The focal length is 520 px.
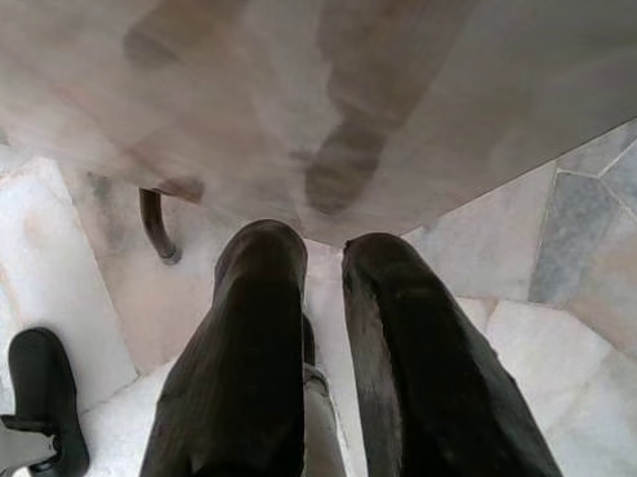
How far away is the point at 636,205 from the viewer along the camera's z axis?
646 mm

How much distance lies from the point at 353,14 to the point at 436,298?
0.06 meters

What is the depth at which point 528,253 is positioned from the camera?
25.52 inches

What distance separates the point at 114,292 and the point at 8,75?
0.49 metres

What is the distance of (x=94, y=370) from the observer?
62.9cm

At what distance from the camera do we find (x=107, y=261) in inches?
24.64

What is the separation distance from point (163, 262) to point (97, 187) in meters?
0.12

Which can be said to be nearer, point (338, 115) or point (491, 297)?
point (338, 115)

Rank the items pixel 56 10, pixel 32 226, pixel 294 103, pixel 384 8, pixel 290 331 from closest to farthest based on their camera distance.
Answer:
pixel 290 331
pixel 384 8
pixel 56 10
pixel 294 103
pixel 32 226

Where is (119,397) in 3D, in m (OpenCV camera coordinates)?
(-0.243, 0.194, 0.629)

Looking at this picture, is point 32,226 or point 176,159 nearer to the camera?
point 176,159

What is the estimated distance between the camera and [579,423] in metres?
0.66

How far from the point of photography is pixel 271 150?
18.7cm

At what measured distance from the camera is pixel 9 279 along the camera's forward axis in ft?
2.05

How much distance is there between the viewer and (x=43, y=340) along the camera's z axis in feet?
2.03

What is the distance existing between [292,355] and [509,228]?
2.054 feet

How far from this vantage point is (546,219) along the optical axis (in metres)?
0.65

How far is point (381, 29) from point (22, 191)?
64.4 cm

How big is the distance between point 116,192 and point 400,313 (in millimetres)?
612

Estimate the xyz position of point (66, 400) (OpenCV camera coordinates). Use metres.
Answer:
(-0.305, 0.195, 0.619)

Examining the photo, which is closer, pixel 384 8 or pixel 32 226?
pixel 384 8

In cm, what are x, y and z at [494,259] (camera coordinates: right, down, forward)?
(21.3, 2.5, 64.8)

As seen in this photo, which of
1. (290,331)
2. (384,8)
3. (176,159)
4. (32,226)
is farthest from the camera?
(32,226)
